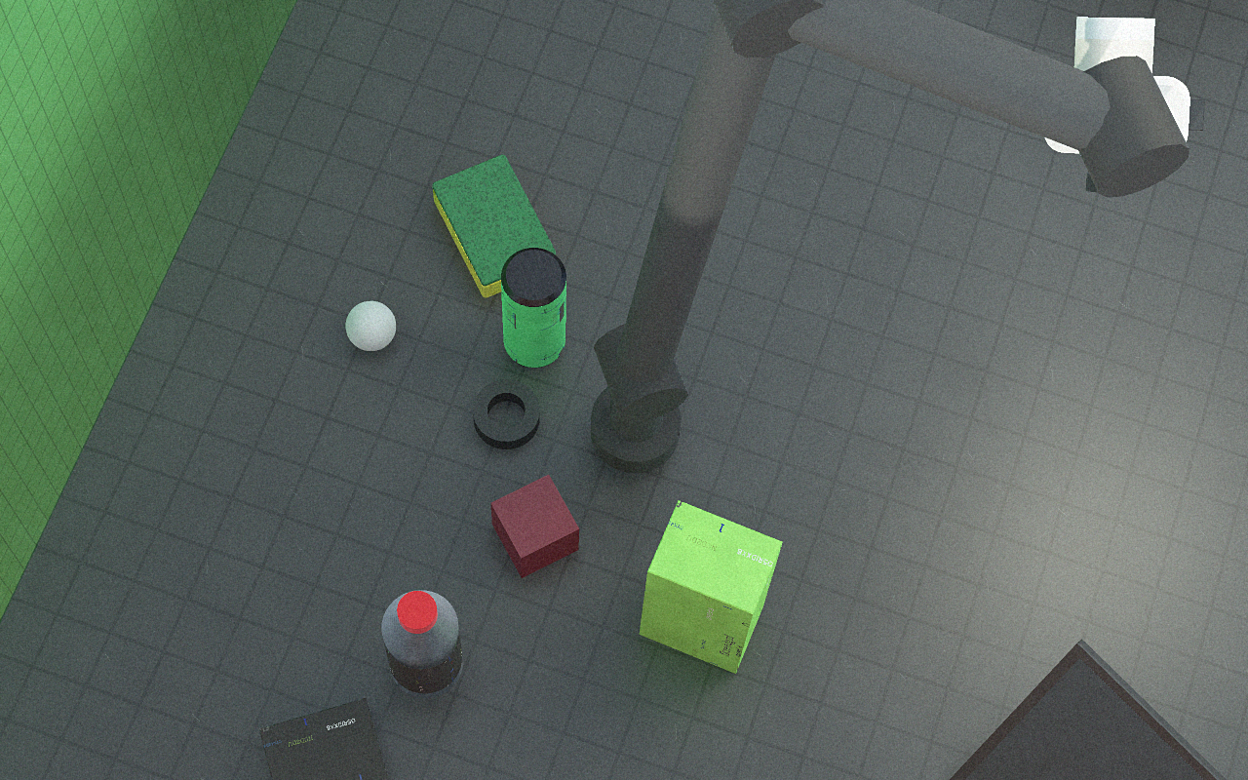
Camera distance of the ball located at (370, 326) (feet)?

The picture puts the ball located at (370, 326) at a depth of 6.3 feet.

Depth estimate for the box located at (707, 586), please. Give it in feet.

Relative to the camera, the box located at (707, 586) sits at a depth of 5.6 feet.

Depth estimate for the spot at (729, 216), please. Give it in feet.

From the viewpoint of this photo, the spot at (729, 216) is 6.6 feet away.

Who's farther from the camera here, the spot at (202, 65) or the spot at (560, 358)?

Between the spot at (202, 65) and the spot at (560, 358), the object deeper in the scene is the spot at (202, 65).

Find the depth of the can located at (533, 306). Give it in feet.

The can located at (533, 306) appears at a camera distance of 6.0 feet.

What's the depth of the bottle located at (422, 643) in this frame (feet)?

The camera is separated from the bottle located at (422, 643) by 5.7 feet.

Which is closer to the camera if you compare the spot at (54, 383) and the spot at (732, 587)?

Comparing how far the spot at (54, 383) and the spot at (732, 587) are from the camera, the nearer is the spot at (732, 587).

